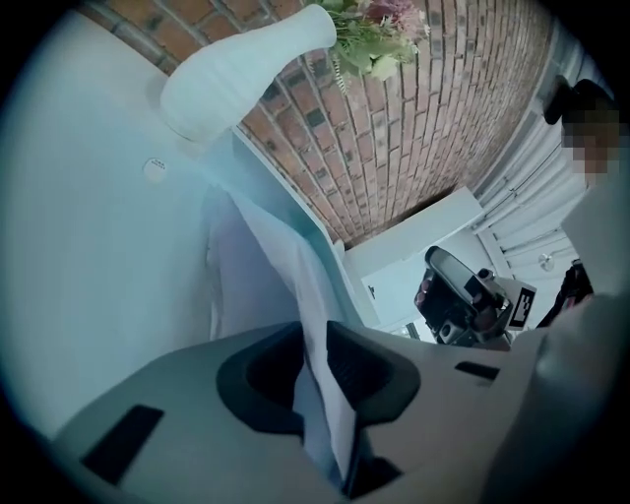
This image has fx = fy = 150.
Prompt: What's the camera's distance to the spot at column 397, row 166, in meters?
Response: 0.58

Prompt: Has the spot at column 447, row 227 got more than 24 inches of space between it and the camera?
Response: yes

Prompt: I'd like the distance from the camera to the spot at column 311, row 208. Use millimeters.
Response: 649

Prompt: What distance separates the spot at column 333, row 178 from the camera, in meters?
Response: 0.53

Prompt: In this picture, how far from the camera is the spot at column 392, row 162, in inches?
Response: 21

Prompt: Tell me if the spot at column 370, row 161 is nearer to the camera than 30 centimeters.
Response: no

